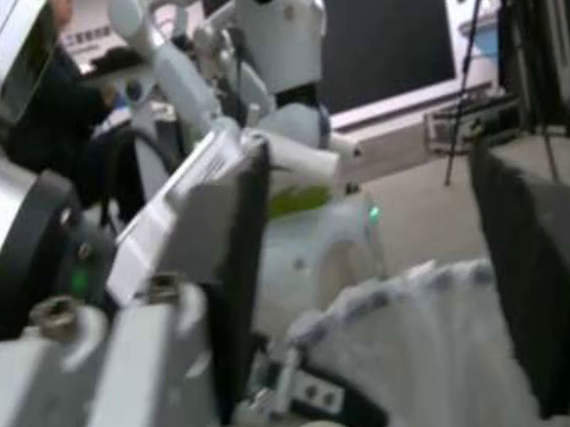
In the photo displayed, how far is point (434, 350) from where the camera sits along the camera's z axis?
0.765 feet

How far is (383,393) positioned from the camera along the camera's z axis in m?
0.239

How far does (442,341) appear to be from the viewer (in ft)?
0.763

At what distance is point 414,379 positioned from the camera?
0.235 meters

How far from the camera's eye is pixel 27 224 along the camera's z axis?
0.634ft

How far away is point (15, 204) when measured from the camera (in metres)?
0.193

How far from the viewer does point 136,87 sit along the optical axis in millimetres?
1925

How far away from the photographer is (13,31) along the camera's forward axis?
208mm

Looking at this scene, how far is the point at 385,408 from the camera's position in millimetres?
237

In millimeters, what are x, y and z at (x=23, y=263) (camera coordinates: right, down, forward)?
(-96, 14, 190)
